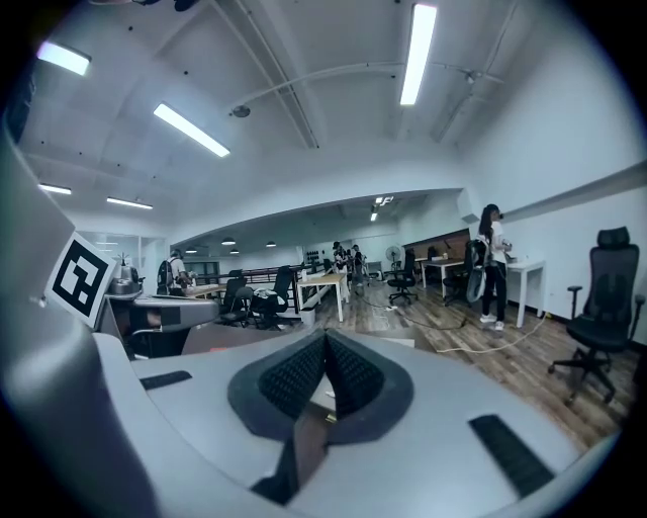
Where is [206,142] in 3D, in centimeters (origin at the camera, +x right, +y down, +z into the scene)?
(-155.4, -149.0, 141.5)

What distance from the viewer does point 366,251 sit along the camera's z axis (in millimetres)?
5397

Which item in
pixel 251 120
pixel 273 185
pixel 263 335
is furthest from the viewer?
pixel 273 185

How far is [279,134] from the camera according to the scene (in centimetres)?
232.4

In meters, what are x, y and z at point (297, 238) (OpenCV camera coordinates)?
(-0.897, -0.571, 4.880)

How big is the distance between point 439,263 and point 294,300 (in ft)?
10.47

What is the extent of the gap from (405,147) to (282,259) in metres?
4.37

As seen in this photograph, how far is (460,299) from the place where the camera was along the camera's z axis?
233.2 centimetres

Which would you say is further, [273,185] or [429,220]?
[429,220]

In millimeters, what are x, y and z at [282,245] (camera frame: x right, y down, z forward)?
(-1386, -340, 4828)

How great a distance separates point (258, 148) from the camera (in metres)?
2.60

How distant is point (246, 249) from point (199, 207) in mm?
1942

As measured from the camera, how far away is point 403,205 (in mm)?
5018

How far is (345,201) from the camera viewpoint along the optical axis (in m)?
2.63

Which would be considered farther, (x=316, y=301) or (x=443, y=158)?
(x=316, y=301)

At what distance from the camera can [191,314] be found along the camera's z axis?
0.13 m

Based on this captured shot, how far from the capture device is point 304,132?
87.06 inches

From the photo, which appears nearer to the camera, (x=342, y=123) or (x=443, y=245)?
(x=342, y=123)

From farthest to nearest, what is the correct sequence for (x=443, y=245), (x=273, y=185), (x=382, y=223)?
(x=382, y=223)
(x=443, y=245)
(x=273, y=185)

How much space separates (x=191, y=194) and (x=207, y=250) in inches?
78.72

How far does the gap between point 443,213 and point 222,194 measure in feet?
17.76

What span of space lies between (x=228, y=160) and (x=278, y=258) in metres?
3.09

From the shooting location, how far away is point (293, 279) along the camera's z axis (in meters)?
2.76
